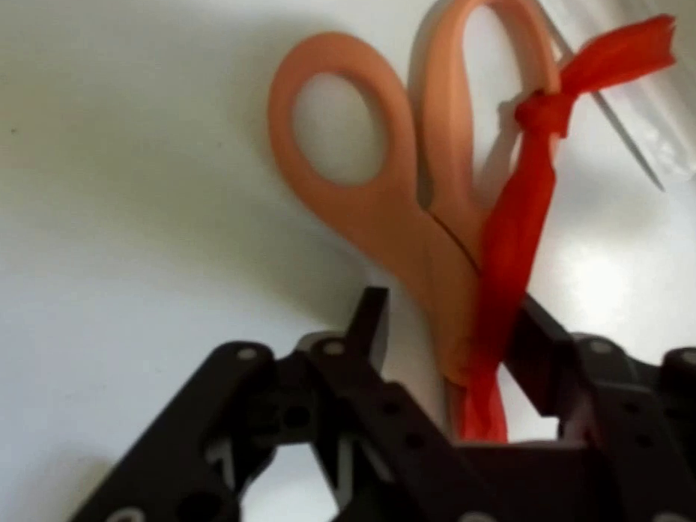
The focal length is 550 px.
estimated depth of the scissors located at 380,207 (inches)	6.1
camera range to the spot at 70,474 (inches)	6.4
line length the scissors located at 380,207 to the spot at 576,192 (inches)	2.4
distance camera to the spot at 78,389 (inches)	6.3
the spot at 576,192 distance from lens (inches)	6.6
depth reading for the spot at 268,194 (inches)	6.1
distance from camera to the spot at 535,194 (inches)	6.1
